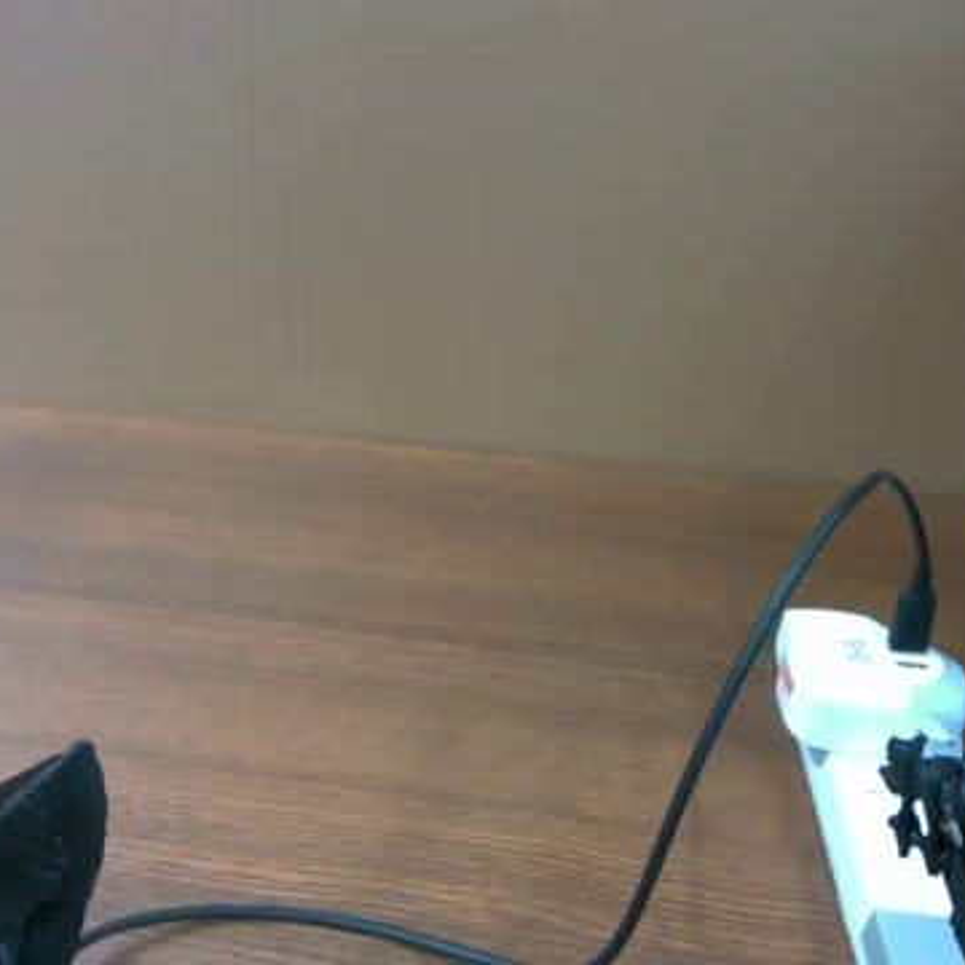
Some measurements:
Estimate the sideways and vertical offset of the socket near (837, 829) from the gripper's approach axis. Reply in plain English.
The sideways and vertical offset from the gripper's axis to the socket near (837, 829) is 11.5 cm right and 18.0 cm down.
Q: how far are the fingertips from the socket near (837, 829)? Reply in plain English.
The separation between the fingertips and the socket near (837, 829) measures 27.1 cm.
